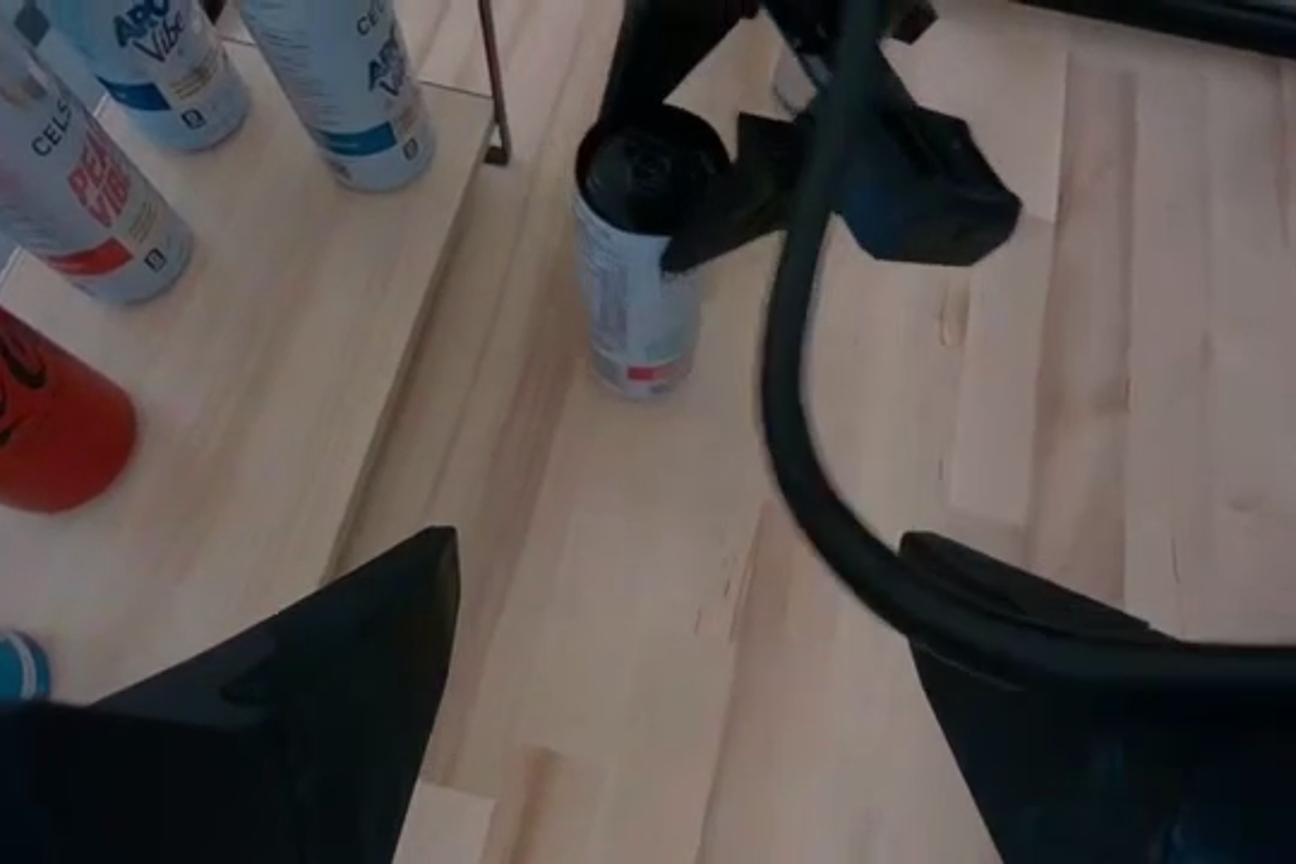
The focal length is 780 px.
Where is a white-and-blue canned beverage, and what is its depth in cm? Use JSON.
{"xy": [327, 39], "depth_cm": 29.7}
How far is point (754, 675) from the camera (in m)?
0.367
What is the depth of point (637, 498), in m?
0.392
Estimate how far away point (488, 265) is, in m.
0.430
